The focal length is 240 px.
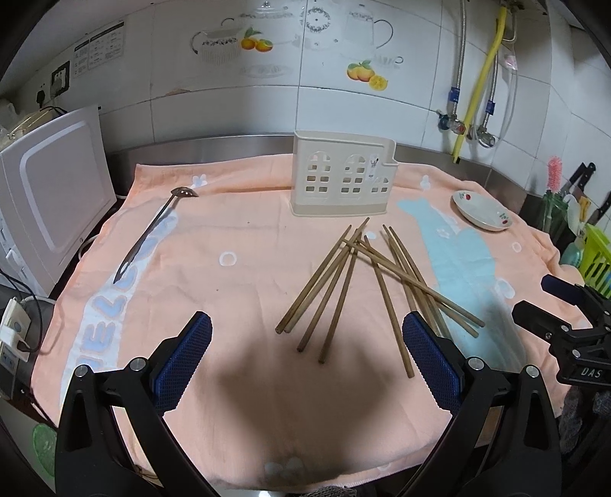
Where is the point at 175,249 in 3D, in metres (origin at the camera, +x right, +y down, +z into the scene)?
(-0.190, 0.003, 0.301)

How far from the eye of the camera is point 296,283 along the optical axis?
0.292 metres

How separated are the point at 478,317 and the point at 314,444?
10.67 inches

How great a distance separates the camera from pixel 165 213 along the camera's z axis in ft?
1.209

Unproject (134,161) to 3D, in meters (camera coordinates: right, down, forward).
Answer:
(-0.398, -0.198, 0.406)

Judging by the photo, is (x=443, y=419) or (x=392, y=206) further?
(x=392, y=206)

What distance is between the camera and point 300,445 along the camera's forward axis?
0.479 feet

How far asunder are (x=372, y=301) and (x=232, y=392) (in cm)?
19.3

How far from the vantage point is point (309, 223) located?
39.9 centimetres

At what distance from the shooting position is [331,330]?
242 mm

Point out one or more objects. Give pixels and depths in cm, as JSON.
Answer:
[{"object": "peach terry towel", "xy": [237, 290], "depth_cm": 27.3}, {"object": "metal spoon", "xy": [143, 239], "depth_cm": 30.9}]

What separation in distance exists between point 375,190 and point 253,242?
23.7 centimetres

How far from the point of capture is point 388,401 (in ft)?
0.590

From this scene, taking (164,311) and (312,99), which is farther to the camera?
(312,99)

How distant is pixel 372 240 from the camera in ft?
1.244

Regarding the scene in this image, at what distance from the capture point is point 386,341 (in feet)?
0.770

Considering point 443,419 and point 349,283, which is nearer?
point 443,419

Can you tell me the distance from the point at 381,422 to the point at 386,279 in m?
0.192
